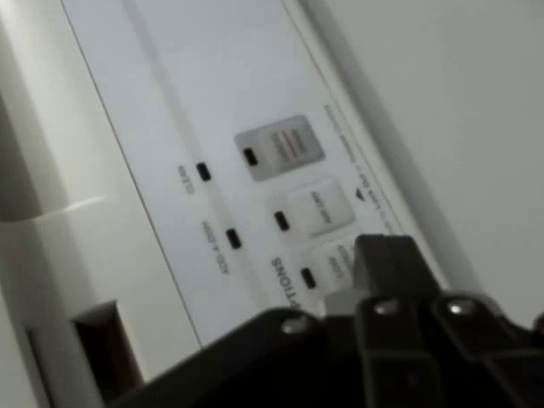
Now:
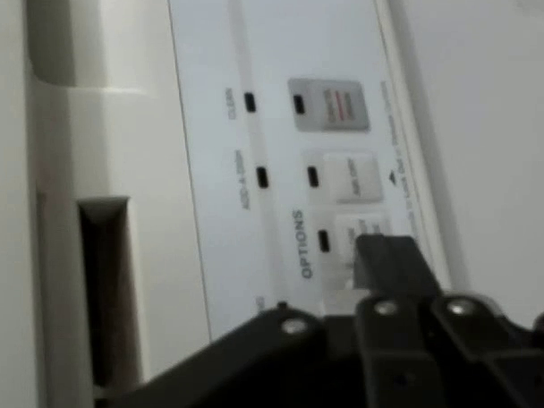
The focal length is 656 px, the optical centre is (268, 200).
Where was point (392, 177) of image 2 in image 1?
[359, 194]
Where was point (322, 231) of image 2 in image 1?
[304, 269]
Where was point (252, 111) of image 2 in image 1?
[208, 179]
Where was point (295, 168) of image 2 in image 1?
[263, 219]
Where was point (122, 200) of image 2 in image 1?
[110, 304]
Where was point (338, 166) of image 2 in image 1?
[303, 202]
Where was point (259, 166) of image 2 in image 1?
[228, 229]
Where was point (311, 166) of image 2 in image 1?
[278, 212]
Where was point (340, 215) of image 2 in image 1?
[317, 248]
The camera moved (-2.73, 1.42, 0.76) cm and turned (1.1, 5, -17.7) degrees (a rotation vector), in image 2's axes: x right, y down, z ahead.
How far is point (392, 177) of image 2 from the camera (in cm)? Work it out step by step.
Match in image 1: (359, 194)
Lens distortion: small
Corrected for the turn = (359, 194) rotated by (-1.1, -5, 17.7) degrees = (298, 225)
Disparity in x = 298 - 392 = -94 px
Pixels from centre = 298 - 268 = 30 px
Depth = (focal length × move right - pixels from centre × move ahead) / disparity = (656 × (-2.73) - 30 × 0.76) / (-94) = (-1790.88 - 22.8) / (-94) = -1813.68 / (-94) = 19.3 cm
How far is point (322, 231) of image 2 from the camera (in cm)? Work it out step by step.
Match in image 1: (304, 269)
Lens distortion: small
Corrected for the turn = (304, 269) rotated by (-1.1, -5, 17.7) degrees = (223, 281)
Disparity in x = 223 - 322 = -99 px
Pixels from centre = 223 - 268 = -45 px
Depth = (focal length × move right - pixels from centre × move ahead) / disparity = (656 × (-2.73) - (-45) × 0.76) / (-99) = (-1790.88 - (-34.2)) / (-99) = -1756.68 / (-99) = 17.7 cm
